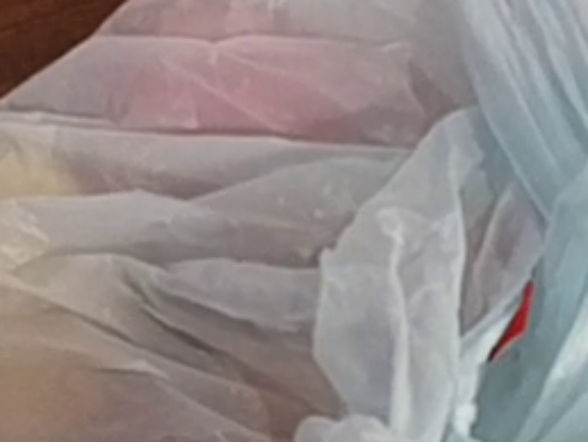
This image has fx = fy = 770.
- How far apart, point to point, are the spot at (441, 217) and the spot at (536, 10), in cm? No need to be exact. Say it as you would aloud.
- Six centimetres.
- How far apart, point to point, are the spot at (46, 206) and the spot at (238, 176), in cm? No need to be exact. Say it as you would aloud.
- Five centimetres.
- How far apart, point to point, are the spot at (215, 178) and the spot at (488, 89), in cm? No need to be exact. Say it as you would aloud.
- Seven centimetres.
